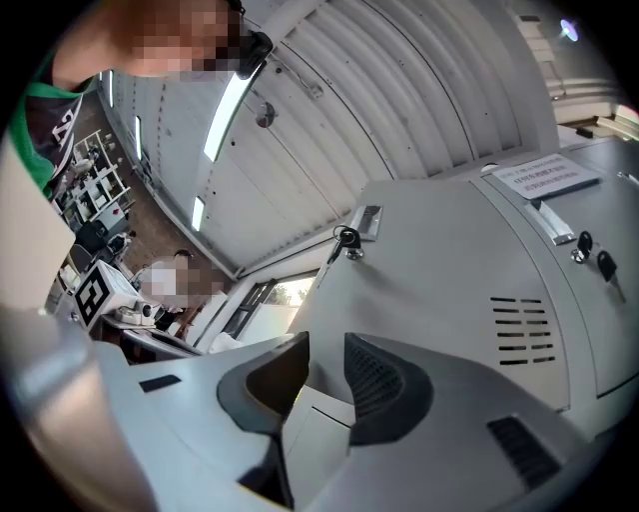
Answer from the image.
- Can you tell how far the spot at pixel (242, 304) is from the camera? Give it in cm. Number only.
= 327.0
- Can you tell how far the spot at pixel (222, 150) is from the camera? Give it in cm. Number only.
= 161.2
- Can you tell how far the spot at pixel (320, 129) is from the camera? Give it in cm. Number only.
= 113.8
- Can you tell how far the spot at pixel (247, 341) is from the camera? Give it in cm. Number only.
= 204.0
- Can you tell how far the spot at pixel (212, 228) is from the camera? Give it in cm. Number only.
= 326.8
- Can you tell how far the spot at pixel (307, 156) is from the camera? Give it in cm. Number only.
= 137.7
